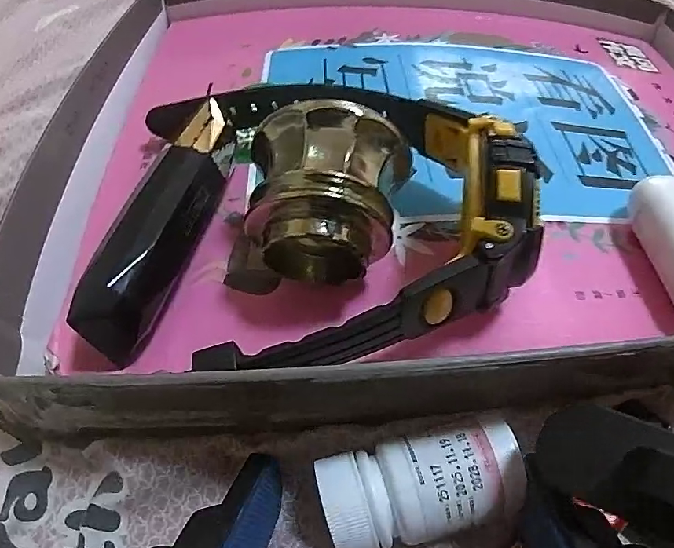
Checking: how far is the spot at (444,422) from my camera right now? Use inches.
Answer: The depth is 4.4 inches.
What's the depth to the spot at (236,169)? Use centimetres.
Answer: 16.3 centimetres.
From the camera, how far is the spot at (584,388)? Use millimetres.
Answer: About 107 millimetres.
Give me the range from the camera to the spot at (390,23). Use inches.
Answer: The depth is 9.0 inches.
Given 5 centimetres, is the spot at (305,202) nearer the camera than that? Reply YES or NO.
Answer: NO
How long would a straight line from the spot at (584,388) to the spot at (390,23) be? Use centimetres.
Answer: That's roughly 20.4 centimetres.
